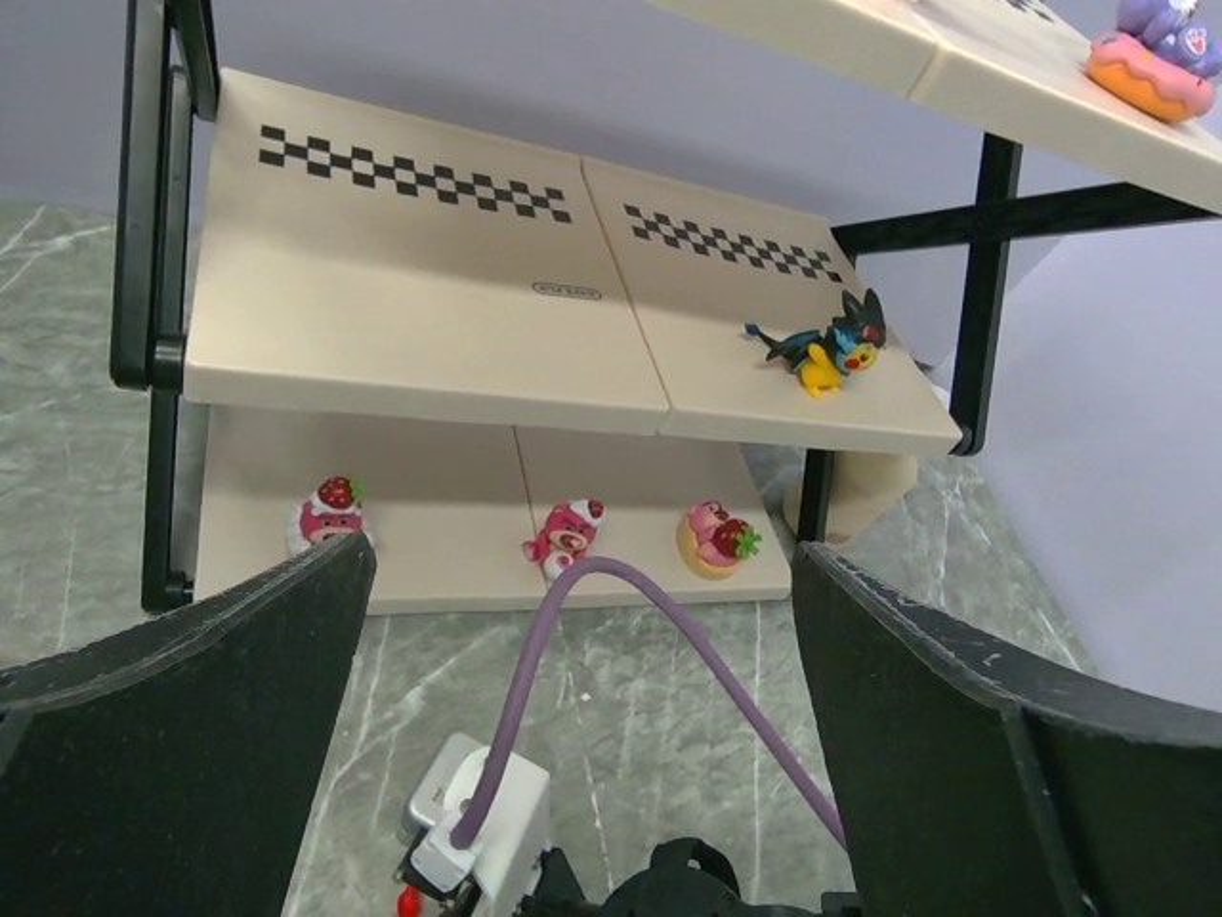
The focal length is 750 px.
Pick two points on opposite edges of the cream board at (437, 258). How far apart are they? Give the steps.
True span ~ 22.5 cm
Opposite edges: (203, 235), (617, 276)
Span in pixels = sqrt((617 - 203)**2 + (276 - 235)**2) = 416 px
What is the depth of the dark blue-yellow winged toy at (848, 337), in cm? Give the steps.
True span ~ 6.6 cm
Opposite edges: (784, 360), (885, 325)
Span in pixels = sqrt((885 - 784)**2 + (360 - 325)**2) = 107 px
Distance from the camera = focal length * true span / span in pixels = 750 * 6.6 / 107 = 46.3 cm
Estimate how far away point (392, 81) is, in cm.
60.8
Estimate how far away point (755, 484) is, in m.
0.742
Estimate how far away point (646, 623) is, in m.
0.594
